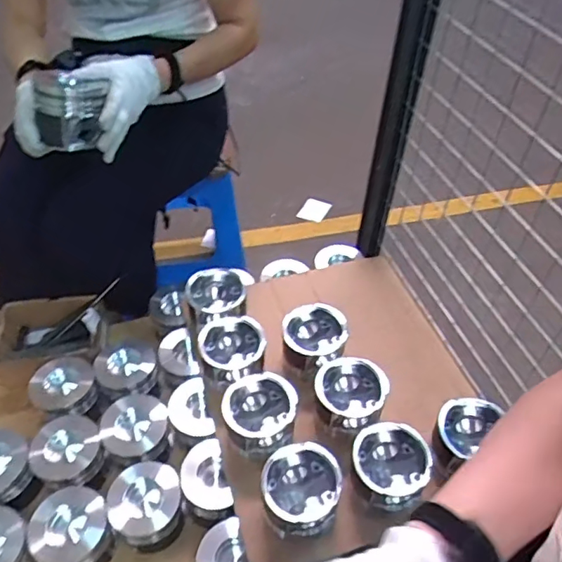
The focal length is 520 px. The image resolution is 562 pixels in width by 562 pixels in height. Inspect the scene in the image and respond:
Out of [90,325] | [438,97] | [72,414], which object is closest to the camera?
[438,97]

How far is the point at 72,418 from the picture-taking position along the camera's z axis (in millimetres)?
899

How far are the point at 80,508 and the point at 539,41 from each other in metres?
0.91

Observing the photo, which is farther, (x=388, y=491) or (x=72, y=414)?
(x=72, y=414)

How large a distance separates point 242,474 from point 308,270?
474mm

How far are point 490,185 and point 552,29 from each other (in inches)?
9.78

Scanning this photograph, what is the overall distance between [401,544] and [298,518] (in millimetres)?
399

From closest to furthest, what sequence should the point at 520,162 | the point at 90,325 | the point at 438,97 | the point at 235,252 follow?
the point at 520,162, the point at 438,97, the point at 90,325, the point at 235,252

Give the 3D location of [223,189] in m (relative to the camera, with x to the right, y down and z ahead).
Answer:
(-0.134, -0.215, 1.216)

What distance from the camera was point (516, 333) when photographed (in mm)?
787

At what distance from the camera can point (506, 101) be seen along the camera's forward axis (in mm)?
690

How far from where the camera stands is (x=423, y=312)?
106.0 centimetres

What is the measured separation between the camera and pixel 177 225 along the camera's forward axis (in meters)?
1.66

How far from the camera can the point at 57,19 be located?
0.95m

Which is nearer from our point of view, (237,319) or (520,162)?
(520,162)

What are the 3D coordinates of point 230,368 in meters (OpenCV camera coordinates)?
(-0.085, 0.148, 0.878)

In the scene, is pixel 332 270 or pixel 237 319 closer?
pixel 237 319

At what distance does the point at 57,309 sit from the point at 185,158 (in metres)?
0.42

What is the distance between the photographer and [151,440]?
0.98 m

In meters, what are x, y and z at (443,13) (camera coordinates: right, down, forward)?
(0.230, -0.377, 0.733)

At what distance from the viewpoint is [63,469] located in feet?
2.81

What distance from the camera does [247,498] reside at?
0.80 metres

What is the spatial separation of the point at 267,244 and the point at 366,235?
0.45 meters
